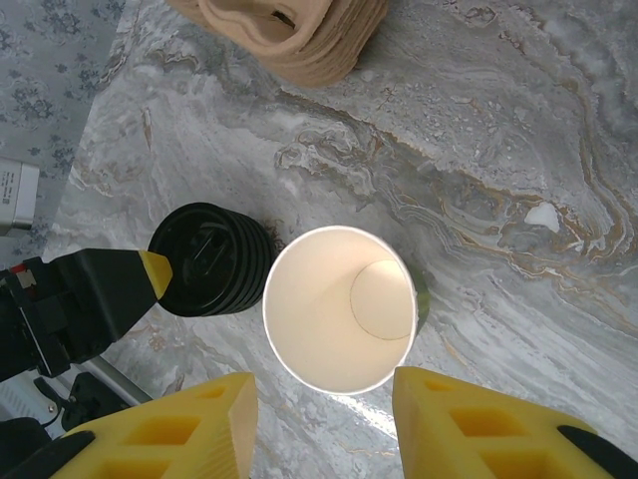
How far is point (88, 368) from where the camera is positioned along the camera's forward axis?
435 millimetres

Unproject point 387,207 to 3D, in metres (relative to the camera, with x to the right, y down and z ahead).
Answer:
(0.053, -0.026, 0.312)

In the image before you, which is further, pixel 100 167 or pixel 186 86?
pixel 100 167

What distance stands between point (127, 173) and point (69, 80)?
197 mm

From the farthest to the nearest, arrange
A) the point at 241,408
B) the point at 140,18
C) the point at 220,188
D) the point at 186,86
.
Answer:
the point at 140,18 → the point at 186,86 → the point at 220,188 → the point at 241,408

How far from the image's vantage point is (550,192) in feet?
0.861

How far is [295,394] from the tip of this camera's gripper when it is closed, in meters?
0.256

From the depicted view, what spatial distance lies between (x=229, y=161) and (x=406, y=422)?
0.343 m

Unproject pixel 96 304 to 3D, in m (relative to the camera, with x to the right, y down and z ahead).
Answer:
(-0.133, 0.038, 0.229)

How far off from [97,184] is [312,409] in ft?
1.213

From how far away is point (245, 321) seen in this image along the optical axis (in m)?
0.359

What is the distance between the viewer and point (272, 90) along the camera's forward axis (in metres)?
0.372

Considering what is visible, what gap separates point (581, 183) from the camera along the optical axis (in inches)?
10.04

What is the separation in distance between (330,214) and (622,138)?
0.209 metres

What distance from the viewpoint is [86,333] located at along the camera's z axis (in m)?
0.228

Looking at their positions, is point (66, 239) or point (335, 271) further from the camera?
point (66, 239)

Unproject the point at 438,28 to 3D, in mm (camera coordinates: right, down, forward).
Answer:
(94, -168, 307)

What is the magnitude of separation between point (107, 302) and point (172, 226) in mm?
101

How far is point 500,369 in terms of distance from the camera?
0.265 m

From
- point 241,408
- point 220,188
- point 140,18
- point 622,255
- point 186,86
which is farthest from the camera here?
point 140,18

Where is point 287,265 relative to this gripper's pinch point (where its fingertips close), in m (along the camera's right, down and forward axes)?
(-0.020, -0.020, 0.134)

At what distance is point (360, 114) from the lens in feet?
1.081

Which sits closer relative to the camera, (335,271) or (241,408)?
(241,408)

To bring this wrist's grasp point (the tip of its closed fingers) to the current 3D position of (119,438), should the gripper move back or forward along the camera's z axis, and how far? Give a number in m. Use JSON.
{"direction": "back", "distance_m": 0.030}

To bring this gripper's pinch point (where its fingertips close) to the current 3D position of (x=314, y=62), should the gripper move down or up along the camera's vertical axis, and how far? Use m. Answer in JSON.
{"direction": "up", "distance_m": 0.156}

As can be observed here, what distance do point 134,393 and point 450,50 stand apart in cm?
43.8

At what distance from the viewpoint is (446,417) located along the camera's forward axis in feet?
0.220
